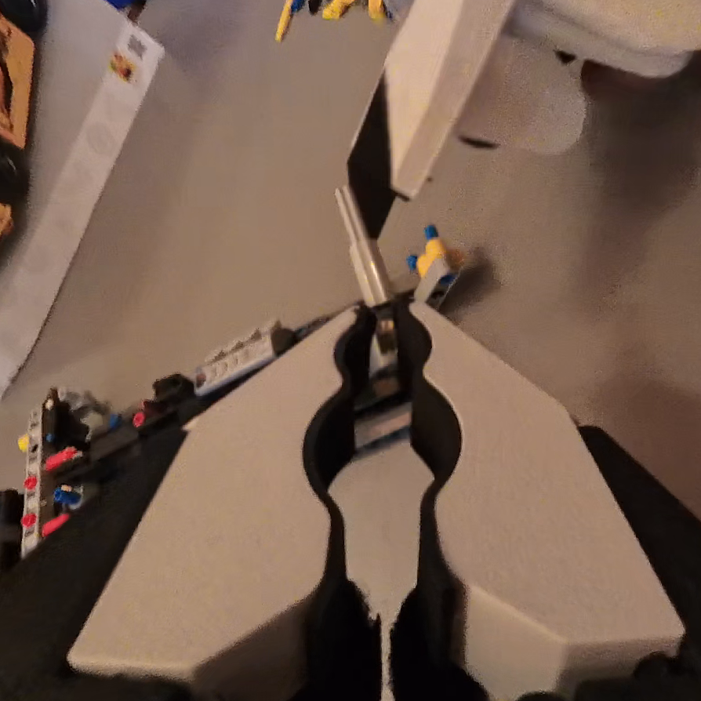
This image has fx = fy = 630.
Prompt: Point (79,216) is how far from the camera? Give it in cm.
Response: About 40.2 cm.

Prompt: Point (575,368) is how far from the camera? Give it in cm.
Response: About 19.5 cm.

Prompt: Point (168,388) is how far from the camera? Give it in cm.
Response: About 21.8 cm.

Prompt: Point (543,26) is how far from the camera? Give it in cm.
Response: About 12.6 cm.

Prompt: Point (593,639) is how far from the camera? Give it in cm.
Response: About 6.3 cm.

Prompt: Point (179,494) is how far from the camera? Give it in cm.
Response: About 8.5 cm.

